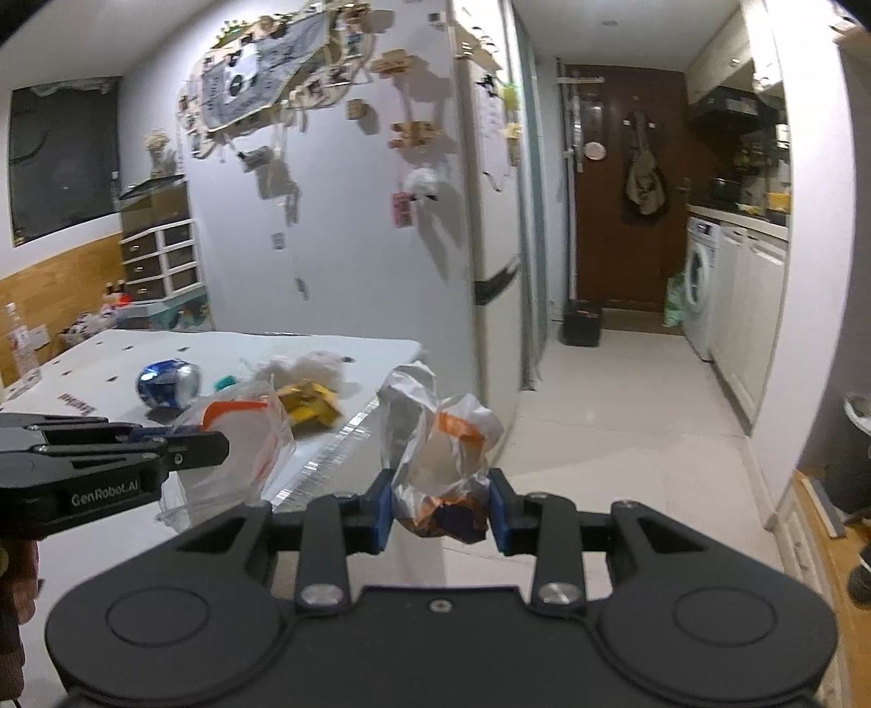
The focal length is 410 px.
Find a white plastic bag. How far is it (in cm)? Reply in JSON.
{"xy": [436, 443], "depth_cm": 13.3}
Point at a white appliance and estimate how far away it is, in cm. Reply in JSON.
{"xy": [703, 235], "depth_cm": 197.5}
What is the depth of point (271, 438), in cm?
21.6
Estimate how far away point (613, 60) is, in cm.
202.2
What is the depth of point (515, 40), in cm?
130.1
